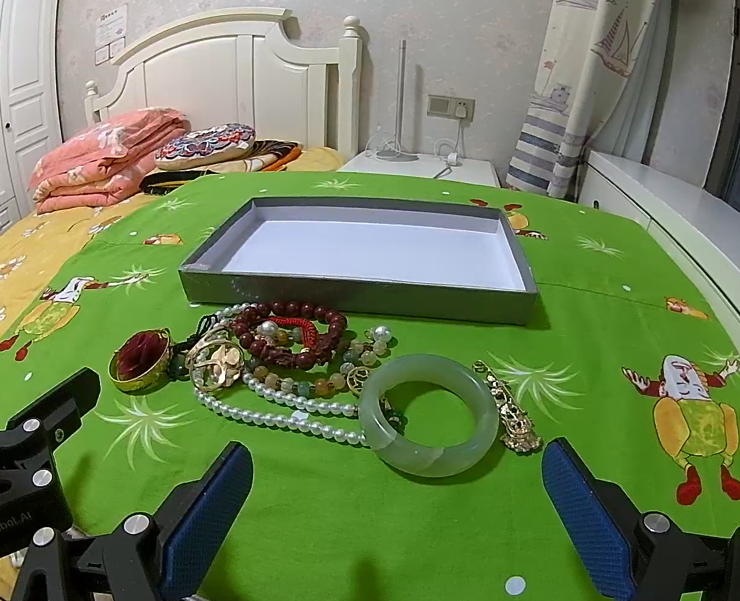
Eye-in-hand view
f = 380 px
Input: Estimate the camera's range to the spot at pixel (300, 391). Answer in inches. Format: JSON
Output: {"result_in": 8.8}
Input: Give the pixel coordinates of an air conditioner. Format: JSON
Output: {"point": null}
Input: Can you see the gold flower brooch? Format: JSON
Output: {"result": true}
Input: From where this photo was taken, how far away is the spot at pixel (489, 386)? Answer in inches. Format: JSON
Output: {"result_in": 8.8}
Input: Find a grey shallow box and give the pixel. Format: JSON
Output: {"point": [360, 295]}
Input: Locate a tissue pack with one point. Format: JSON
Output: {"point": null}
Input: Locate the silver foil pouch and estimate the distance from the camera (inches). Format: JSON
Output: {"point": null, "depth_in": null}
